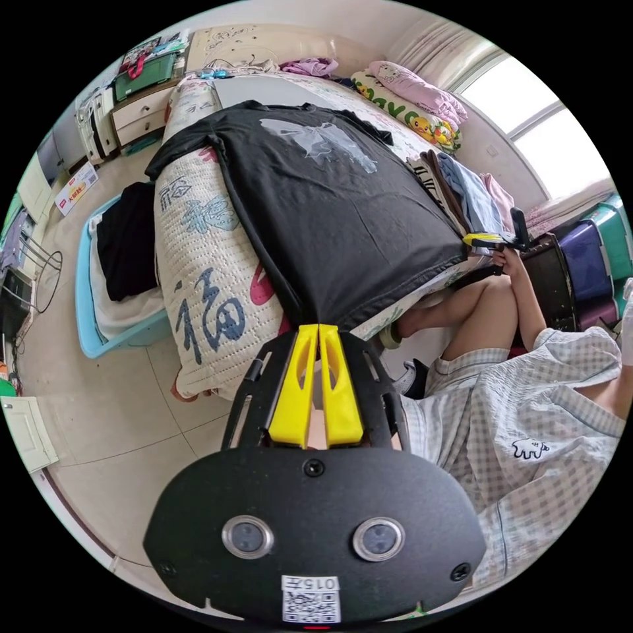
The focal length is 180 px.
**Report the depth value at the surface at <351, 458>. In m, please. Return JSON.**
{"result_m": 0.047}

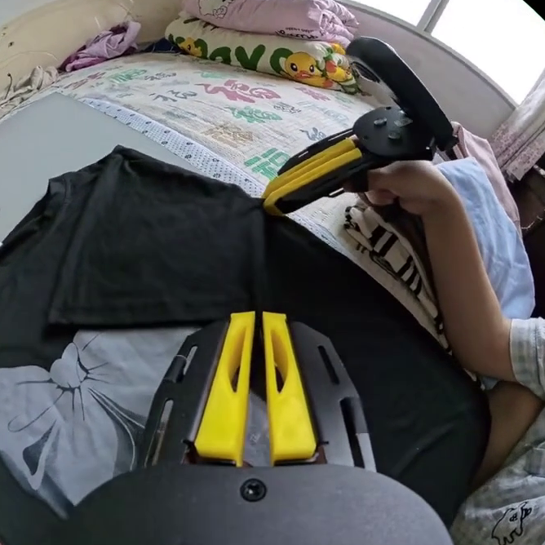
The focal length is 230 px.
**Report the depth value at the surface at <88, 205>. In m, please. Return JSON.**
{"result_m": 0.222}

